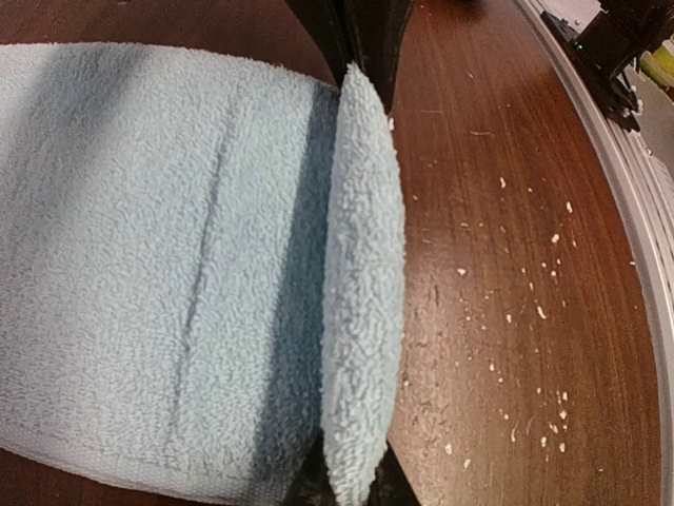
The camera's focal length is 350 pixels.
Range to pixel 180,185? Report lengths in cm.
About 10.3cm.
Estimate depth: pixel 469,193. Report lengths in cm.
About 15.6cm.
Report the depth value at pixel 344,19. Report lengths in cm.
About 10.4cm.
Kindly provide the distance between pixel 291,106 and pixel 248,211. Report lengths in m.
About 0.048m.
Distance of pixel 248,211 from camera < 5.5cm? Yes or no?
No.
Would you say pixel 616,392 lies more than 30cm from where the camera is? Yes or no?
No.
